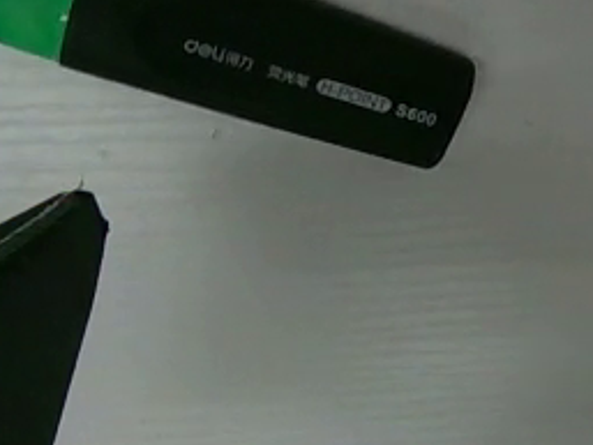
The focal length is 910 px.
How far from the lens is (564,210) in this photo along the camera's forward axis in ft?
0.615

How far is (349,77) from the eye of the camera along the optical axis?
16.0 centimetres

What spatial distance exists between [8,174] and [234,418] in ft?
0.255

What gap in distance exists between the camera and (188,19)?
0.154 meters

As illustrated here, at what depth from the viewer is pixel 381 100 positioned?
16.2 centimetres

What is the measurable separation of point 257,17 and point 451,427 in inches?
4.51

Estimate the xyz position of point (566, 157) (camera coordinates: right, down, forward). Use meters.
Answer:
(0.055, -0.013, 0.181)

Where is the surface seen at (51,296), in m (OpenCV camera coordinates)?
(-0.035, 0.010, 0.136)

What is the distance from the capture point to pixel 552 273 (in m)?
0.196

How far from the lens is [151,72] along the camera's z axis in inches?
6.29

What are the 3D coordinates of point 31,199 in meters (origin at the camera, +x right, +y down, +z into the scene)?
(-0.054, -0.005, 0.192)

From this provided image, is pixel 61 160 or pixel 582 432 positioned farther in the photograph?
pixel 582 432

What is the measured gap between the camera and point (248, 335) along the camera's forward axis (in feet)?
0.683

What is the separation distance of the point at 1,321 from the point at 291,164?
0.079 metres

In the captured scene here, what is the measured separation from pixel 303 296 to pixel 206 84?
60 mm

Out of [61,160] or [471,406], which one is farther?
[471,406]

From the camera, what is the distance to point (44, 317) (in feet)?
0.438

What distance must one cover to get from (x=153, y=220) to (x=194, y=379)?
0.043 metres

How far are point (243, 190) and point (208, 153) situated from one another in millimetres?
11

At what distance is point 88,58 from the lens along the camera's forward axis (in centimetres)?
15.8
